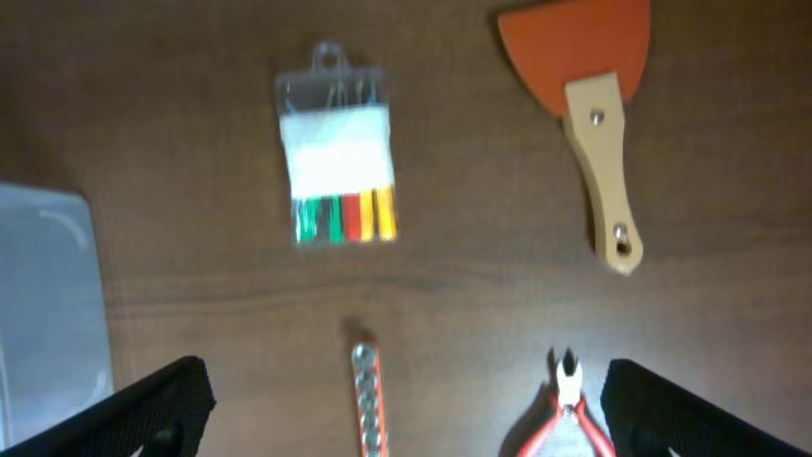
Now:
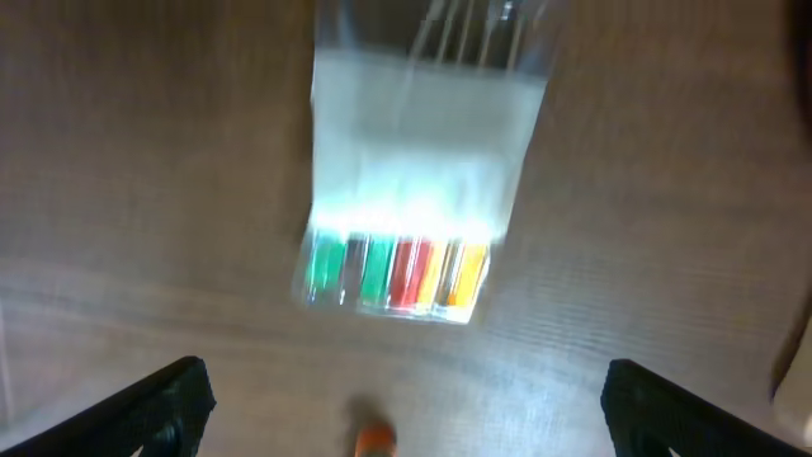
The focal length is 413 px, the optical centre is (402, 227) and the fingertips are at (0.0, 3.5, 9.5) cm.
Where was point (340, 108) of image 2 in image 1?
[296, 139]
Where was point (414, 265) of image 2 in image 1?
[353, 209]
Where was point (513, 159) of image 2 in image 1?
[383, 141]
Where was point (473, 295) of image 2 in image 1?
[392, 219]
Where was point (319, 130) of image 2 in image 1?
[288, 154]
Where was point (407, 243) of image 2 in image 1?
[345, 196]
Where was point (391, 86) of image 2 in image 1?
[315, 122]
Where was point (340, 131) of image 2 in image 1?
[298, 149]
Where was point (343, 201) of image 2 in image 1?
[306, 181]
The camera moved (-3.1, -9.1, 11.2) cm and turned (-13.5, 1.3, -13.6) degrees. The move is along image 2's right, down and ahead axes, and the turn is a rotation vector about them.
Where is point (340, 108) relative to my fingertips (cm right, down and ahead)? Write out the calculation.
Same point in image 1: (296, 139)
Lens distortion: small
With the camera's turn undone = (296, 139) rotated by (13.5, -1.3, 13.6) degrees = (314, 3)
Disparity in y = 3 − 108 = -105 px
Pixels from centre = 3 − 227 = -224 px
Depth = (focal length × move down − pixels from centre × move ahead) ÷ disparity = (413 × (-9.1) − (-224) × 11.2) ÷ (-105) = (-3758.3 − (-2508.8)) ÷ (-105) = -1249.5 ÷ (-105) = 11.9 cm
Right of the camera = (x − centre x) × depth ÷ focal length = (340 − 402) × 11.9 ÷ 413 = -1.8 cm
Down from the camera = (y − centre y) × depth ÷ focal length = (108 − 227) × 11.9 ÷ 413 = -3.4 cm
From the fingertips = (right, down, depth) − fingertips = (-1.8, -3.4, 11.9) − (0.0, 3.5, 9.5) = (-1.8, -6.9, 2.4) cm
Between the fingers? no
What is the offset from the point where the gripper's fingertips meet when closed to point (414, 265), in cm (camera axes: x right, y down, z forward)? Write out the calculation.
Same point in image 1: (353, 209)
Lens distortion: small
With the camera's turn undone = (353, 209) rotated by (13.5, -1.3, 13.6) degrees = (359, 96)
Disparity in y = 96 − 265 = -169 px
Pixels from centre = 96 − 227 = -131 px
Depth = (focal length × move down − pixels from centre × move ahead) ÷ disparity = (413 × (-9.1) − (-131) × 11.2) ÷ (-169) = (-3758.3 − (-1467.2)) ÷ (-169) = -2291.1 ÷ (-169) = 13.6 cm
Right of the camera = (x − centre x) × depth ÷ focal length = (414 − 402) × 13.6 ÷ 413 = 0.4 cm
Down from the camera = (y − centre y) × depth ÷ focal length = (265 − 227) × 13.6 ÷ 413 = 1.3 cm
From the fingertips = (right, down, depth) − fingertips = (0.4, 1.3, 13.6) − (0.0, 3.5, 9.5) = (0.4, -2.2, 4.1) cm
Between the fingers? no
